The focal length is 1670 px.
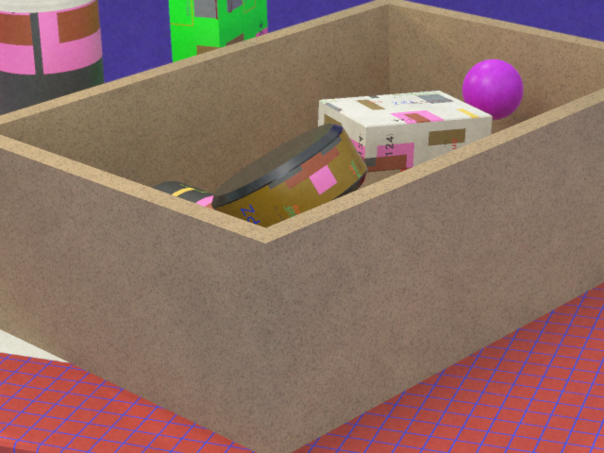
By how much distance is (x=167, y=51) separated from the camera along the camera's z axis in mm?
3836

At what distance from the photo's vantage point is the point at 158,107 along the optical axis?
3.484 ft

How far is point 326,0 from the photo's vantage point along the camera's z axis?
4.211m

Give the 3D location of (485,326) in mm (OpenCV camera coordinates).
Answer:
(105, 57, 950)

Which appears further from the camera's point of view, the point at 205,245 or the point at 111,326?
the point at 111,326

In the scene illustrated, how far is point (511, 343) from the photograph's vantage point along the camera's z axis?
95.9 centimetres

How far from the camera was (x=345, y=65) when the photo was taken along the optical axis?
1.182 m

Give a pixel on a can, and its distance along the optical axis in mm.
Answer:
(293,177), 884 mm

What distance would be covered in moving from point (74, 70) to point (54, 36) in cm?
2.8

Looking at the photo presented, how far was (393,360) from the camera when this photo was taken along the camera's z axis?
2.936ft

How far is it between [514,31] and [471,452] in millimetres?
376

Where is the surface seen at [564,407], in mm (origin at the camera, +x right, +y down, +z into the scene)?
(140, 96, 887)

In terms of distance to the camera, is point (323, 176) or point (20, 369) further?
point (20, 369)

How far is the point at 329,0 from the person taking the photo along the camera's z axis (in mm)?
4210

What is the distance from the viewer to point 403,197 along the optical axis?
866 millimetres

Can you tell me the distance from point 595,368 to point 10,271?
13.35 inches

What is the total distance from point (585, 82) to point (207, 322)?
369 mm

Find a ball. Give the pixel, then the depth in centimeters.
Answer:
(494, 88), 107.4 centimeters

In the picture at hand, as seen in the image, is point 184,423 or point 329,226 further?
point 184,423
